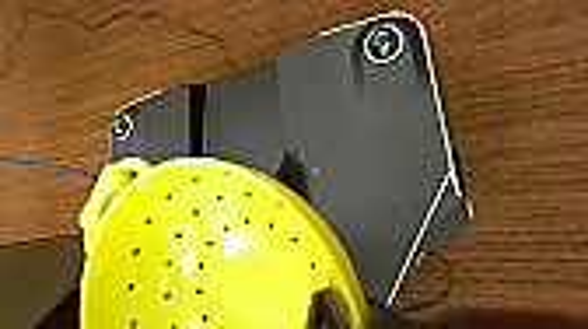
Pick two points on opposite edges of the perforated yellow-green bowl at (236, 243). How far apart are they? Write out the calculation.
True size ≈ 10.4 cm
Opposite edges: (89, 243), (337, 243)
Size in the image = 337 − 89 = 248 px
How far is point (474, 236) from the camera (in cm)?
51.0
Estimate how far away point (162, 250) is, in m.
0.146
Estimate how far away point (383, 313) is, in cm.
10.9
